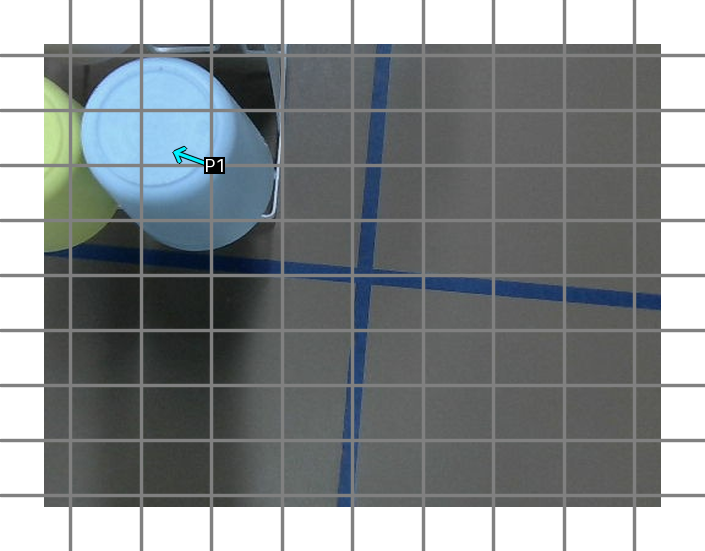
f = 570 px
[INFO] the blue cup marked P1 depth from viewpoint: 21 cm.
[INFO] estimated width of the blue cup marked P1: 6 cm.
